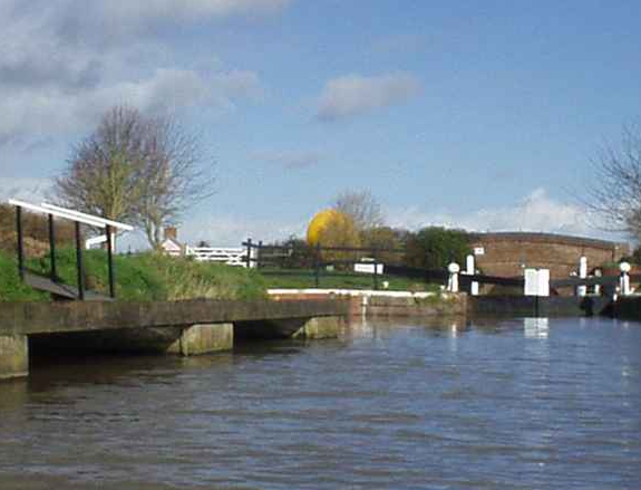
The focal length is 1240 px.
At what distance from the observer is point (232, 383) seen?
9908mm

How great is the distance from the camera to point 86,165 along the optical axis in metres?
29.5

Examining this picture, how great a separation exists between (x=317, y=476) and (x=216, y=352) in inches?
312

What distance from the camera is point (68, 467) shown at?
5.79m

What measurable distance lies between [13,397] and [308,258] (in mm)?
26792

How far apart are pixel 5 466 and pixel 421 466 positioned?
1965 mm

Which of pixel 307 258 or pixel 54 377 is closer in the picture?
pixel 54 377

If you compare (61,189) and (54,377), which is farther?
(61,189)

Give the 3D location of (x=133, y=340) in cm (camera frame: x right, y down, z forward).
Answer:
(-197, 101, 1305)

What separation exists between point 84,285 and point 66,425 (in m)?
5.25

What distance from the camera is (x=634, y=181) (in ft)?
96.5

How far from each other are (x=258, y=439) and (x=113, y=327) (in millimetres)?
4531

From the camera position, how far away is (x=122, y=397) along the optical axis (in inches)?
346

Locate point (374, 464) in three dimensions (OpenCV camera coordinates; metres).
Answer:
(0.26, 1.06, 5.99)

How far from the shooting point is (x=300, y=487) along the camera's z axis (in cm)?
538

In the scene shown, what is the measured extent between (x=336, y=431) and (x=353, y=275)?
2576 centimetres

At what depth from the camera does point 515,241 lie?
4355cm

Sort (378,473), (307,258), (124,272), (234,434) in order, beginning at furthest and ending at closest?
(307,258), (124,272), (234,434), (378,473)

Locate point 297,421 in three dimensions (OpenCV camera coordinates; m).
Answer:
(-0.14, 1.08, 7.61)

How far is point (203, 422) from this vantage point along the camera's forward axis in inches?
295

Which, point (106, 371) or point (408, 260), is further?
point (408, 260)

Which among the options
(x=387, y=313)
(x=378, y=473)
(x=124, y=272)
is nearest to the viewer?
(x=378, y=473)

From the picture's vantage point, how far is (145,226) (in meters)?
30.0
